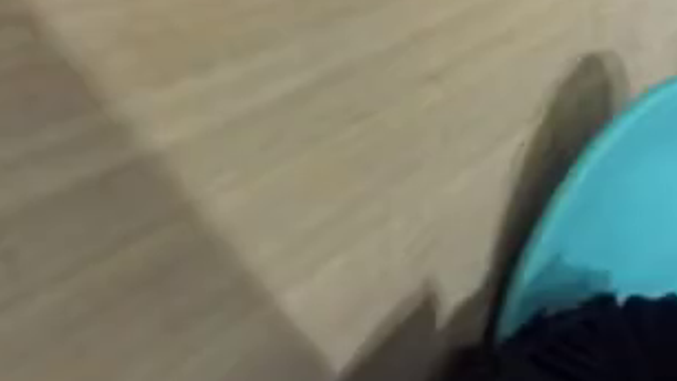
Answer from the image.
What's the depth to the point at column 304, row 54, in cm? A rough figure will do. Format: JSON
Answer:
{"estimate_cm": 10}
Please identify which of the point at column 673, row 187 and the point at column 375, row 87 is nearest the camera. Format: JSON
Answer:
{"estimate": "point at column 375, row 87"}
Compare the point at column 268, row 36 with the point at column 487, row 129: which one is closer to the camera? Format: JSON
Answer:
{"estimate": "point at column 268, row 36"}
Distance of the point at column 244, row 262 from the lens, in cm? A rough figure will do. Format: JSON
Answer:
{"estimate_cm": 10}
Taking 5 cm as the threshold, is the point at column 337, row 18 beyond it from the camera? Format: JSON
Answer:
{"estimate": true}
